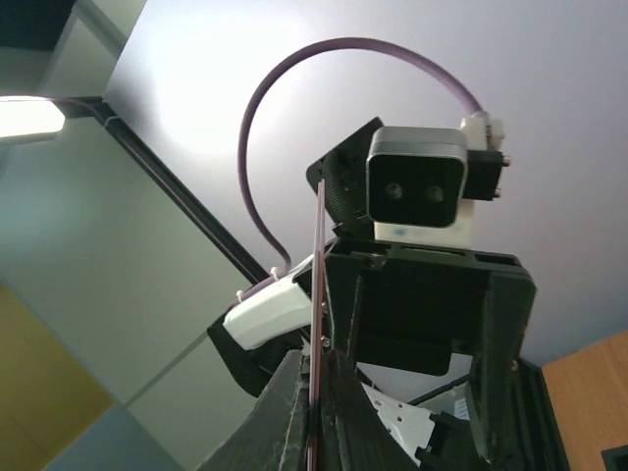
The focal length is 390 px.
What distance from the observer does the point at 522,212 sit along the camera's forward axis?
60.9 centimetres

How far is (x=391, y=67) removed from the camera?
0.59 metres

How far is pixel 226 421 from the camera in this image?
1160 millimetres

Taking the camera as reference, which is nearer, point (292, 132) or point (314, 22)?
point (314, 22)

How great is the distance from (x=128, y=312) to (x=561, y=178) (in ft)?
3.67

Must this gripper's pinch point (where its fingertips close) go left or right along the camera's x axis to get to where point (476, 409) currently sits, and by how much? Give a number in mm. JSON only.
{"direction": "right", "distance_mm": 67}

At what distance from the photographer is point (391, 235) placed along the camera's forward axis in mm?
218

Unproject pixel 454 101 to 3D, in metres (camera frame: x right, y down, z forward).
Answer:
(0.212, -0.198, 0.574)

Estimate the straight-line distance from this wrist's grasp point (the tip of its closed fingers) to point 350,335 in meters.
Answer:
0.07

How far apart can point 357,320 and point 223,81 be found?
0.63 meters

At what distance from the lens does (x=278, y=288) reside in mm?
397

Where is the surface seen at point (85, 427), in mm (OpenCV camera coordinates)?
(-1378, 1172, 2298)

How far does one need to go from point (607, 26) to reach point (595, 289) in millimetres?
384

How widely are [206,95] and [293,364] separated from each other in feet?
2.36

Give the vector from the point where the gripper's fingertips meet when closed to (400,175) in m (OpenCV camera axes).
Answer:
(0.038, -0.059, 0.076)

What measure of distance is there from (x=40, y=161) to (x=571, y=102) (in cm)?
119.0

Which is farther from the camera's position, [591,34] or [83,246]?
[83,246]

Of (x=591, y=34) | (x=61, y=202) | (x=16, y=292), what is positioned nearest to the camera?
(x=591, y=34)

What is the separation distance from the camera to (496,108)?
1.857 ft

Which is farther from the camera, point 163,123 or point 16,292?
point 16,292

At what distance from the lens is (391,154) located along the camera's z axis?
16.5 centimetres

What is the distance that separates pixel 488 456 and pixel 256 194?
0.67m

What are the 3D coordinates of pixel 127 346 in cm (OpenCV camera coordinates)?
(-58.5, 35.5, 119.6)

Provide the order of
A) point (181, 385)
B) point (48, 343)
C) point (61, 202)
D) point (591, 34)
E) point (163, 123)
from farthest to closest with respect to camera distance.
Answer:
point (48, 343), point (181, 385), point (61, 202), point (163, 123), point (591, 34)

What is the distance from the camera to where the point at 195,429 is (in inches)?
48.69

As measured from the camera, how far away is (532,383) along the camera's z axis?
594 mm

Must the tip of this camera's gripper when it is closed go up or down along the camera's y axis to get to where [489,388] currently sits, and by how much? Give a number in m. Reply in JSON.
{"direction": "down", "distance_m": 0.025}
